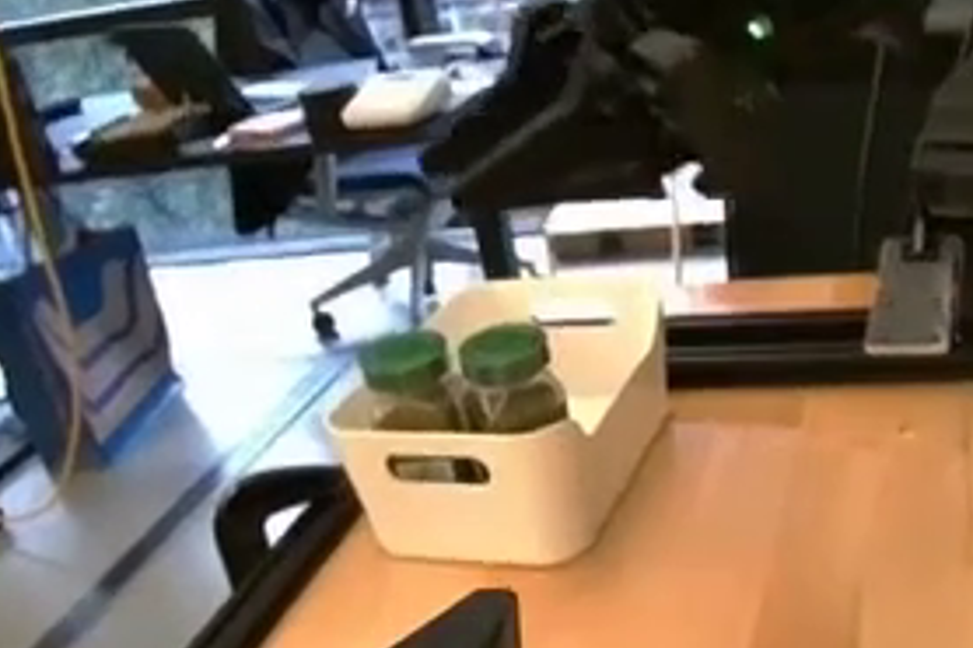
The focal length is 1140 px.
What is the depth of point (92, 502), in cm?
266.3
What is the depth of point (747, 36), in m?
0.439
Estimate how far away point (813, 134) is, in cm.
104.6
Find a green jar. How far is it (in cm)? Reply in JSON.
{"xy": [404, 362], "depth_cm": 56.2}
